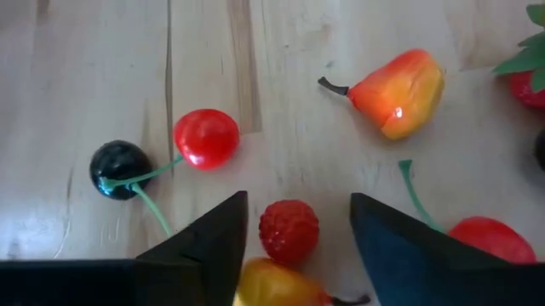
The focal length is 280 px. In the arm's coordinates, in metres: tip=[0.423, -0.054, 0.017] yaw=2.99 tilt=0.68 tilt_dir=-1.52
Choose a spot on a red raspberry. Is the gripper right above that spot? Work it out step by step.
Red raspberry: pixel (288, 231)
Where the gripper would land: (300, 203)
Gap right in the image ≈ -0.003 m
Gap up in the image ≈ -0.012 m
Image right, in the arm's axes = (cos(yaw), sin(yaw)) = (cos(2.99), sin(2.99)) = (-0.989, 0.151)
Image up, in the arm's axes = (-sin(yaw), cos(yaw)) = (-0.151, -0.989)
Move = gap right × image right + gap up × image up = -0.003 × (-0.989, 0.151) + (-0.012) × (-0.151, -0.989) = (0.005, 0.011) m
Goal = tip + move = (0.423, -0.054) + (0.005, 0.011) = (0.428, -0.043) m
Length of the move = √(0.005² + 0.011²) = 0.012 m
Lined up (within 0.02 m)? 0.012 < 0.02, so yes
